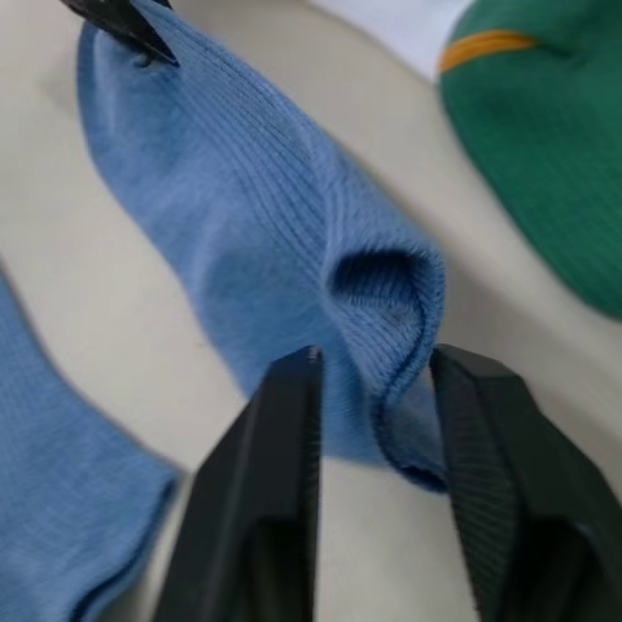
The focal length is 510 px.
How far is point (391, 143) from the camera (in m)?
0.156
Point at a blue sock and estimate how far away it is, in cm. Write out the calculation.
Position in the image: (292, 255)
Edge pixels: (199, 317), (356, 166)
Size in the image = √((356 − 199)² + (317 − 166)²) = 218 px
Real size ≈ 6.5 cm
Distance = focal length × real size ÷ size in the image = 510 × 6.5 ÷ 218 = 15.2 cm
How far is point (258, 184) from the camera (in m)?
0.155
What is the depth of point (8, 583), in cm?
14.2
